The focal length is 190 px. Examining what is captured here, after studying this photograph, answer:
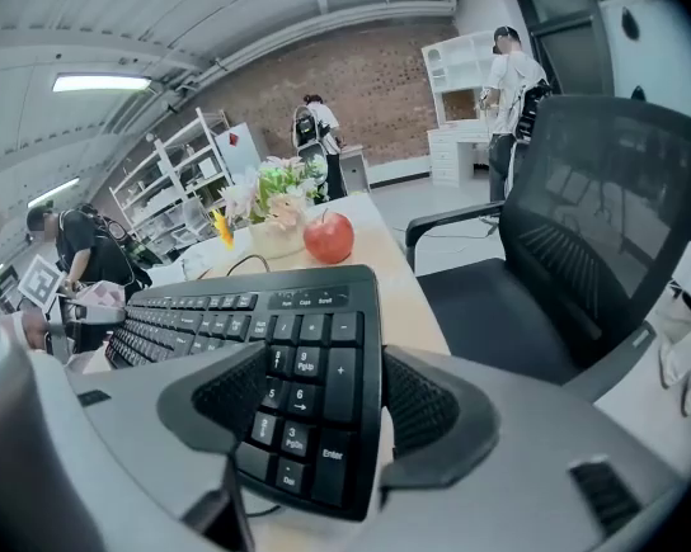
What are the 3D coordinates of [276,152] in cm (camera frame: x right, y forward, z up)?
(-109.2, 258.2, 198.0)

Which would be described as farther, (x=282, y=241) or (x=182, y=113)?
(x=182, y=113)

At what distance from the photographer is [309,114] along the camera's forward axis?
1549mm

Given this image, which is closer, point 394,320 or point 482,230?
point 394,320

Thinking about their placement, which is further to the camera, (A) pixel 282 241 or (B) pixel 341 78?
(B) pixel 341 78

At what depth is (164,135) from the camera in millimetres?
2060

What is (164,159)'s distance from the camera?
1.891 m

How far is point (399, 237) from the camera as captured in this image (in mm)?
1785

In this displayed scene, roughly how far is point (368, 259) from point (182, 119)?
4242 mm

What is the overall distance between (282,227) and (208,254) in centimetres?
35.6

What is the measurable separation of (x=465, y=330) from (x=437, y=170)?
267.6 cm

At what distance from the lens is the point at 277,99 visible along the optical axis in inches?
80.18

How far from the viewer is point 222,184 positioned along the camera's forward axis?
8.911 ft

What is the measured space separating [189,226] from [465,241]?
340.4cm

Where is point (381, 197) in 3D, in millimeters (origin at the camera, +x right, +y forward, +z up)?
(546, 2648, 1137)

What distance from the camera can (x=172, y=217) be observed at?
8.369ft

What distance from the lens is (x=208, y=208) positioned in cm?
256.5

